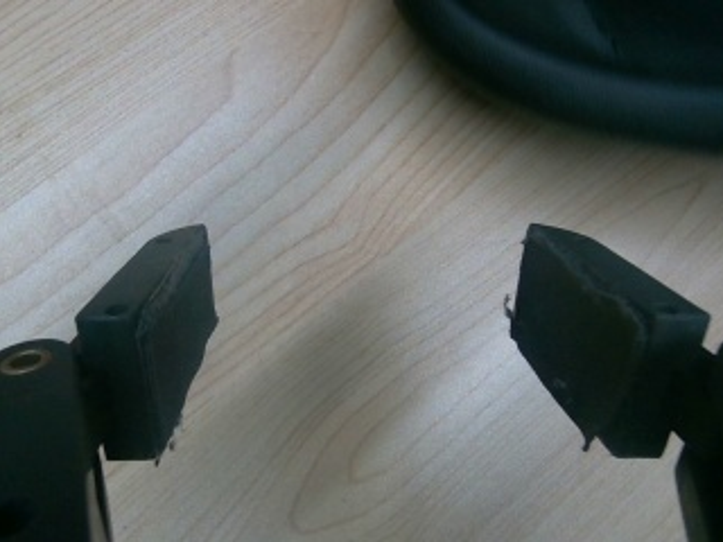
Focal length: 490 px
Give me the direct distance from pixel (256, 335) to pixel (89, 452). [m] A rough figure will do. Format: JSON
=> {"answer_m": 0.09}
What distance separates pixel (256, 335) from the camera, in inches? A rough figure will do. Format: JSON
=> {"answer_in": 6}
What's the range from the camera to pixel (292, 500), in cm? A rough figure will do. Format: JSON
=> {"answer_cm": 14}
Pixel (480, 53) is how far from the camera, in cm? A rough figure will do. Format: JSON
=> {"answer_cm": 16}
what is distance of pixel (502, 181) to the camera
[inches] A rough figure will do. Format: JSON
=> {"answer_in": 7}
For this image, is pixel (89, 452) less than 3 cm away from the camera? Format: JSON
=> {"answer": false}
